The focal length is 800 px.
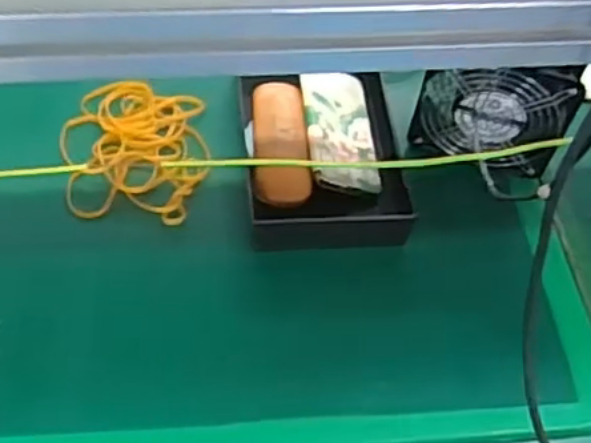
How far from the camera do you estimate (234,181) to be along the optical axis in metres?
0.813

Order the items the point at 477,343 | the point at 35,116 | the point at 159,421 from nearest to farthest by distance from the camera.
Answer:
the point at 159,421, the point at 477,343, the point at 35,116

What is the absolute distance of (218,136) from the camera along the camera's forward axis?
0.838 meters

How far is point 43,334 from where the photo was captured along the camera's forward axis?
725 millimetres

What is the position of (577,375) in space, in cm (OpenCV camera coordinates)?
(26.3, 14.4, 76.2)

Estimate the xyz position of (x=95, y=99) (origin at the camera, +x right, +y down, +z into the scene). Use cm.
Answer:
(-22.1, -13.5, 86.3)

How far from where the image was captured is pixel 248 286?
767 mm

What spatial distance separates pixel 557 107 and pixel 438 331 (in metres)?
0.245

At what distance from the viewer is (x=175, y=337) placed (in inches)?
29.22

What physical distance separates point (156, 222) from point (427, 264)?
0.276 metres

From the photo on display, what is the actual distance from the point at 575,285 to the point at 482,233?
0.335 ft

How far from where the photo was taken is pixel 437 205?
80.6cm

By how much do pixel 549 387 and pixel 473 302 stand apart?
0.345 feet

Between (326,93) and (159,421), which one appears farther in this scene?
(326,93)

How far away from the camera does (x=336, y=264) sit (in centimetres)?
78.7

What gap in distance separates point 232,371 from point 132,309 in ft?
0.363

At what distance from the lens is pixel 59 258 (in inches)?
29.99

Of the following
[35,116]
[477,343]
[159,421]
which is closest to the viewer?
[159,421]

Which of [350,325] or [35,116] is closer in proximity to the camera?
[350,325]

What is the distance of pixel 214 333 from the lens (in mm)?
749

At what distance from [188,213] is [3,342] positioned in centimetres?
21.4

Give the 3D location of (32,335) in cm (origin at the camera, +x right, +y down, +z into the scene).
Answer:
(-24.1, 10.5, 72.2)
